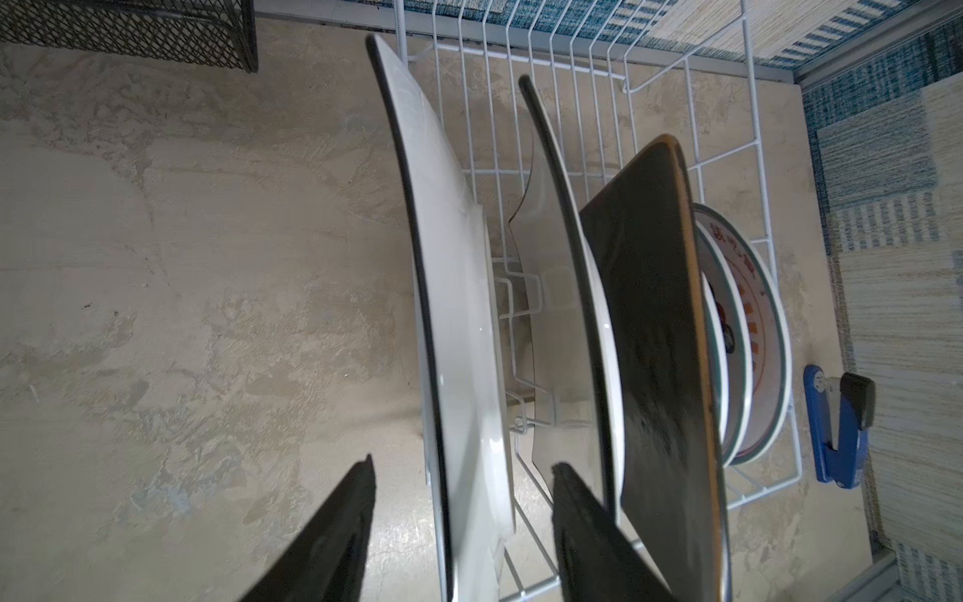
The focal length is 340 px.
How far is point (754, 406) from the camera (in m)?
0.20
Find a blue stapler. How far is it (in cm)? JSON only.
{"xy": [840, 460], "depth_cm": 46.4}
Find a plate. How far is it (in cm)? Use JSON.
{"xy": [767, 327], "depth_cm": 19.4}
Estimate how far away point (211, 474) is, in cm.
25.3
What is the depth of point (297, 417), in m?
0.27
